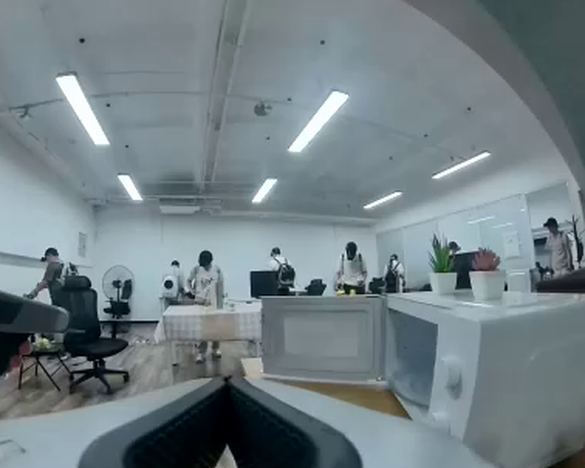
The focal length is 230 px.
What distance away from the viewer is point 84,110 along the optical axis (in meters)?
1.70

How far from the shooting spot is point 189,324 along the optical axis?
185.4 centimetres

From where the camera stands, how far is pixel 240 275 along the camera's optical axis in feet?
17.41

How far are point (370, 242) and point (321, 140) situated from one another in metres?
3.44

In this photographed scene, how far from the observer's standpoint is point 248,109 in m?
3.19

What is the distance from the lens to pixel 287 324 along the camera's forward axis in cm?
65.5

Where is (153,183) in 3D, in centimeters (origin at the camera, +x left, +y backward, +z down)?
(303.6, -463.8, -122.0)

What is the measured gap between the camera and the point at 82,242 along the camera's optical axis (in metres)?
3.90

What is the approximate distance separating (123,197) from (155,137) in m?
2.48

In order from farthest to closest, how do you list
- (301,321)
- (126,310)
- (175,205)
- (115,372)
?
(175,205), (126,310), (115,372), (301,321)

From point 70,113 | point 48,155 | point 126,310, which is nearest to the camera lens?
point 70,113

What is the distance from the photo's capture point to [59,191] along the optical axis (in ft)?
10.06

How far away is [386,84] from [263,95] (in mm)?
1647

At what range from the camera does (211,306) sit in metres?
2.41

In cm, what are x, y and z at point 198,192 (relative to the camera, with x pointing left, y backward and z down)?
(212.8, -513.5, -100.0)

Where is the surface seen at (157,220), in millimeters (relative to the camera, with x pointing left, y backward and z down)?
(3226, -5038, -390)

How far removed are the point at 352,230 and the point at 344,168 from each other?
1.95 metres

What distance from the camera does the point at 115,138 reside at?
2.97 meters

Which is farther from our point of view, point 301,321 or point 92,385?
point 92,385

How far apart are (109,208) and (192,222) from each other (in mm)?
2235

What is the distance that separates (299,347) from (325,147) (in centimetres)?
426.6

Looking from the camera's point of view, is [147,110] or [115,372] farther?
[147,110]

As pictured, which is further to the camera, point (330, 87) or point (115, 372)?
point (330, 87)
